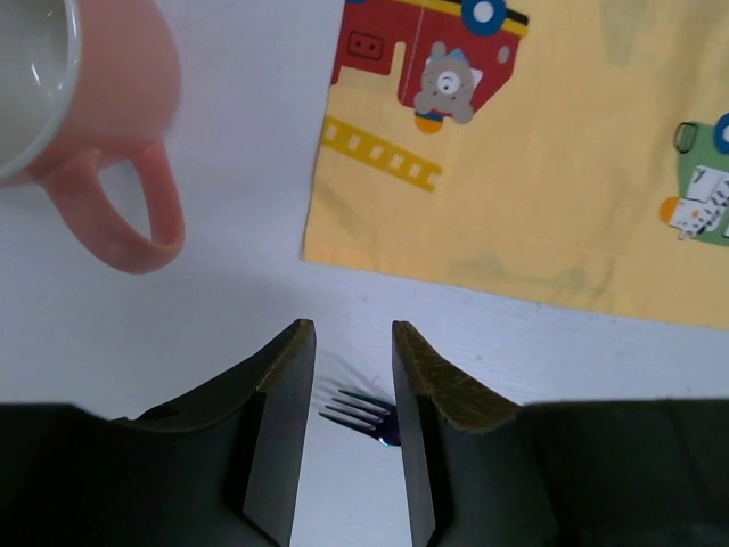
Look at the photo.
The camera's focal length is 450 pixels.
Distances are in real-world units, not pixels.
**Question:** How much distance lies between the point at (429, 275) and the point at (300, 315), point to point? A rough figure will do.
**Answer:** 7 cm

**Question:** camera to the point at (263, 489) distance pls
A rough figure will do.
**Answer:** 8 cm

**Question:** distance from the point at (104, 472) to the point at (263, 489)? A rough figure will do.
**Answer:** 5 cm

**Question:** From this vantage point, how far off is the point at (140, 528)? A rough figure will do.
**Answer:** 5 cm

